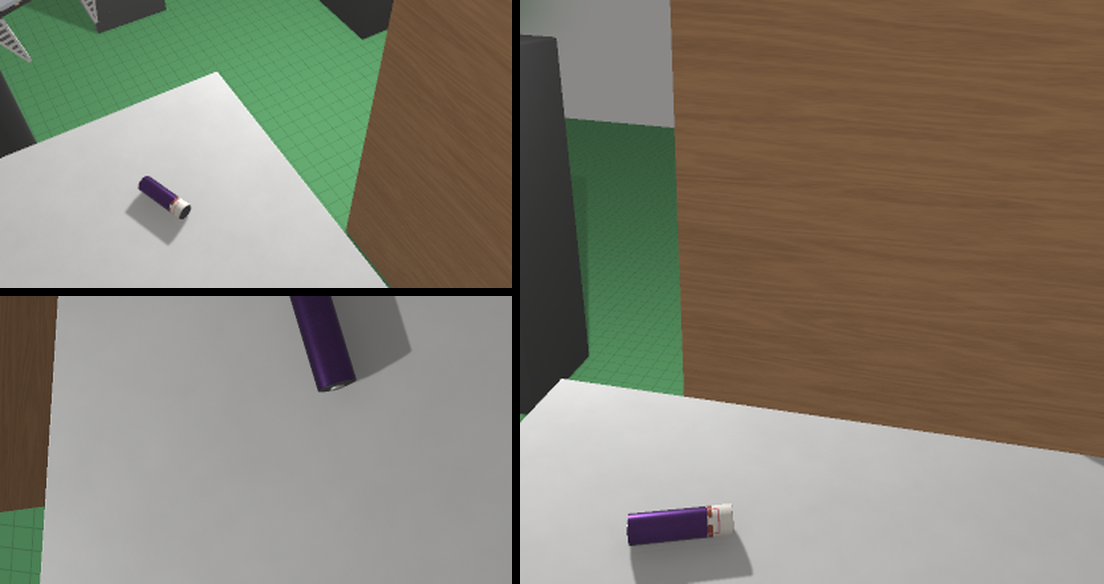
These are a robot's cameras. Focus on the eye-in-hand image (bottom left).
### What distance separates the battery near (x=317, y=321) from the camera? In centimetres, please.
30.4 centimetres.

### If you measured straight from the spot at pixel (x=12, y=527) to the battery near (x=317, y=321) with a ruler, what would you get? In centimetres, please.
115.5 centimetres.

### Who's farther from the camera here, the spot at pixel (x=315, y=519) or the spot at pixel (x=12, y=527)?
The spot at pixel (x=12, y=527).

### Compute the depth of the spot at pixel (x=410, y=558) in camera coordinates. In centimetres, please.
30.8 centimetres.

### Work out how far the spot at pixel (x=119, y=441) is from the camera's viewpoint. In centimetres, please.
35.9 centimetres.

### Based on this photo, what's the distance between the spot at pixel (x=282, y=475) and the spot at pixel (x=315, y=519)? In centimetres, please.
2.9 centimetres.

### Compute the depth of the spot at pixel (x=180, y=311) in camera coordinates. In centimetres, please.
34.9 centimetres.

